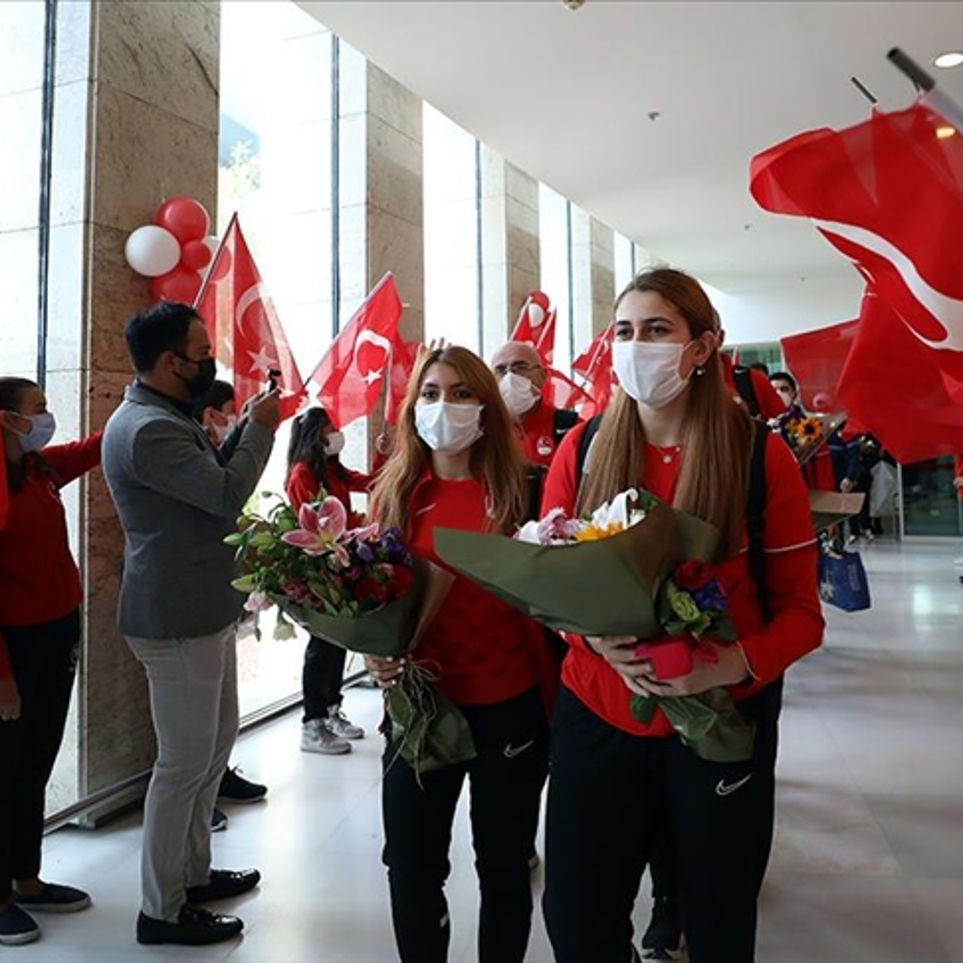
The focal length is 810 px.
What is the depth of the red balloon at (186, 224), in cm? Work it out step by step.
Endpoints: (155, 220), (211, 220)
Physical size ≈ 25.5 cm
Size in pixels = 211 − 155 = 56 px
Distance from the camera = focal length × physical size / size in pixels = 810 × 25.5 / 56 = 368.8 cm
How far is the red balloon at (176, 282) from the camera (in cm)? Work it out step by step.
Endpoints: (150, 283), (201, 283)
Physical size ≈ 23.1 cm
Size in pixels = 201 − 150 = 51 px
Distance from the camera = focal length × physical size / size in pixels = 810 × 23.1 / 51 = 366.9 cm
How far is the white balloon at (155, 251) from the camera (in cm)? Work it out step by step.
Endpoints: (123, 251), (181, 251)
Physical size ≈ 25.5 cm
Size in pixels = 181 − 123 = 58 px
Distance from the camera = focal length × physical size / size in pixels = 810 × 25.5 / 58 = 356.1 cm
